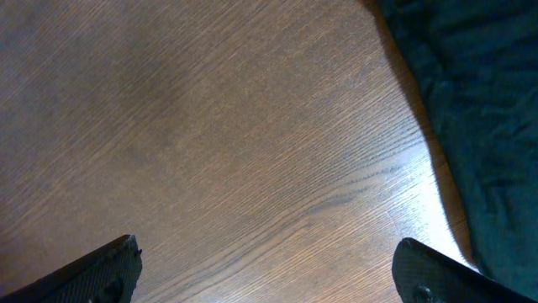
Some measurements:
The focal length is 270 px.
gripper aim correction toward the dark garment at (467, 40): right 148 mm, then up 62 mm
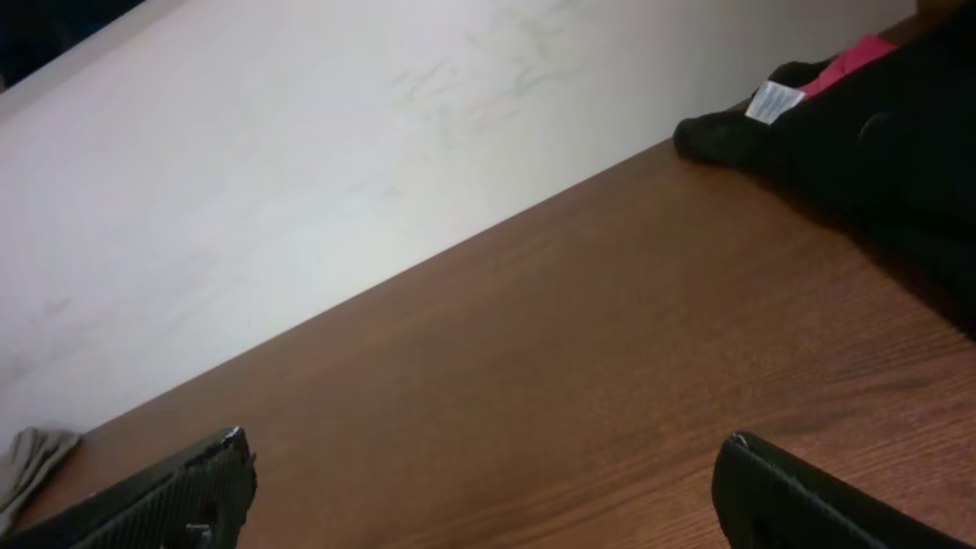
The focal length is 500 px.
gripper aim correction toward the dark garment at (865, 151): right 261 mm, then up 7 mm
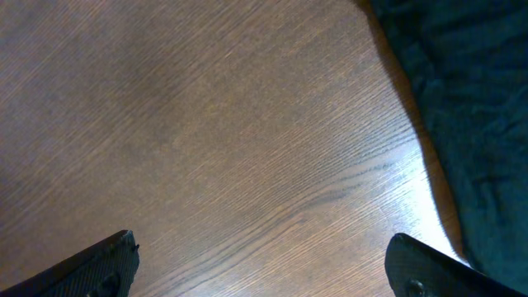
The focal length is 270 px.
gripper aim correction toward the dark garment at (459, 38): right 148 mm, then up 63 mm
